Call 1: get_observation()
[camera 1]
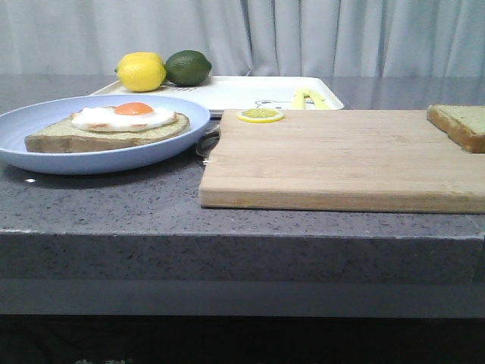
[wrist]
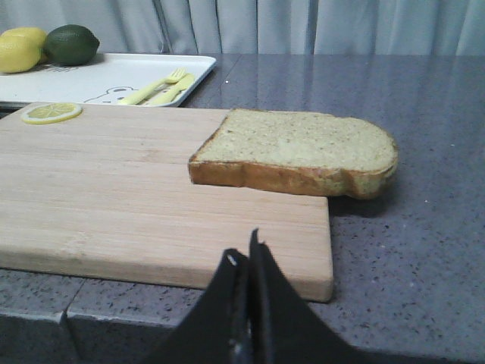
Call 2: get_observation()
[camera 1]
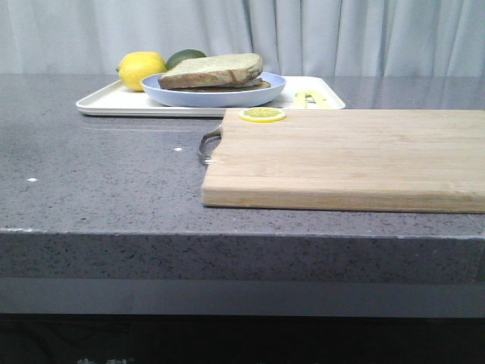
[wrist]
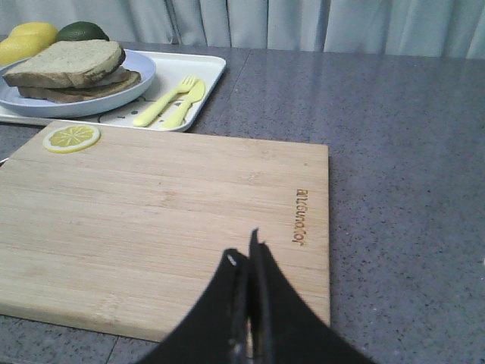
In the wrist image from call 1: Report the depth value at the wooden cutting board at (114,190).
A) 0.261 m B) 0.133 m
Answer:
A
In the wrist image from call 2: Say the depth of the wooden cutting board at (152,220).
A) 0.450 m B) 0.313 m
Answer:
B
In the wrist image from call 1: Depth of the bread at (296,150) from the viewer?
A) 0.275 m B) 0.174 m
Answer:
A
